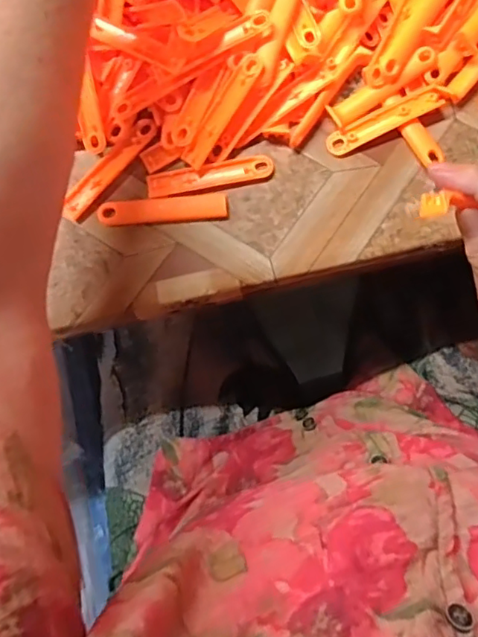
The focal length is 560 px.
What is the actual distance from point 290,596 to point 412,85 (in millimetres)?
277

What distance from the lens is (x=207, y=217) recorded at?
0.332m

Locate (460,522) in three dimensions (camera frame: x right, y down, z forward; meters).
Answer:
(0.105, 0.090, 0.285)

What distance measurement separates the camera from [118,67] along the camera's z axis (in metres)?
0.321

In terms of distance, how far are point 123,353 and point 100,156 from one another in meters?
0.202

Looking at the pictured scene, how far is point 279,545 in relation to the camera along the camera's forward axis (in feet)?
0.930

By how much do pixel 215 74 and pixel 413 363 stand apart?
29.6cm

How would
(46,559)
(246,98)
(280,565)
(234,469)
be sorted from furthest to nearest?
(234,469), (246,98), (280,565), (46,559)

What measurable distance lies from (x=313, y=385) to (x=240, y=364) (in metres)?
0.133

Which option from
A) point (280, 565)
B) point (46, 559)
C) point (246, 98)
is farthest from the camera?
point (246, 98)

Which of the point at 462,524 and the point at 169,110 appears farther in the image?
the point at 169,110

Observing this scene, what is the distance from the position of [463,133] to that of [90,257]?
24.3cm

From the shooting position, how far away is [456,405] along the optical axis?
1.523ft

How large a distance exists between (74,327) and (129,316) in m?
0.032

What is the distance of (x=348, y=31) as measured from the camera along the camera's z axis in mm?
314

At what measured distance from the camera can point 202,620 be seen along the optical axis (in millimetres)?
256

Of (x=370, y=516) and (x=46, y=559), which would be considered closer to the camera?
(x=46, y=559)

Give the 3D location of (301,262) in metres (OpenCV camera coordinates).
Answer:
(0.037, -0.036, 0.332)

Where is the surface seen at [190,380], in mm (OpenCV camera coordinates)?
(-39, 44, 494)

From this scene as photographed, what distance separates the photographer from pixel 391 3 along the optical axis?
319 millimetres

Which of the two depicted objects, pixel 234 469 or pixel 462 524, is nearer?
pixel 462 524

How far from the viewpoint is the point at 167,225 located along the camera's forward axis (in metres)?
0.339

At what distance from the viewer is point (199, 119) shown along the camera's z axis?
0.319 meters
